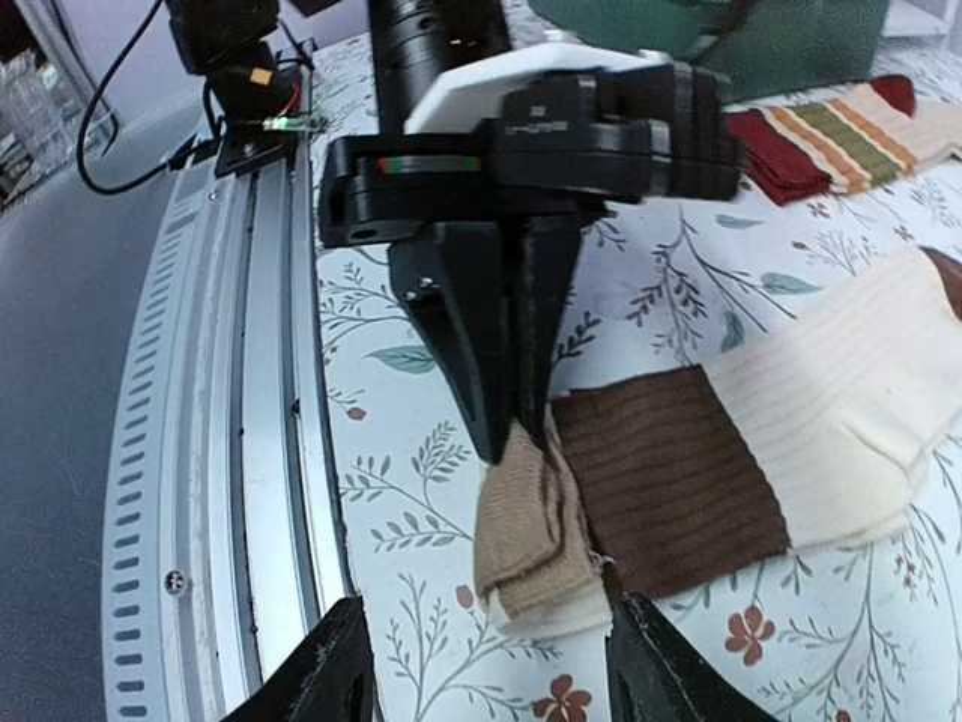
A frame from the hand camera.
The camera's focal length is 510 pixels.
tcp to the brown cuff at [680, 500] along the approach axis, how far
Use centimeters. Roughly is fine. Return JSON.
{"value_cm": 6}
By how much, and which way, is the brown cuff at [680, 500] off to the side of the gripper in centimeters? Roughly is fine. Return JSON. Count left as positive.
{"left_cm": -6}
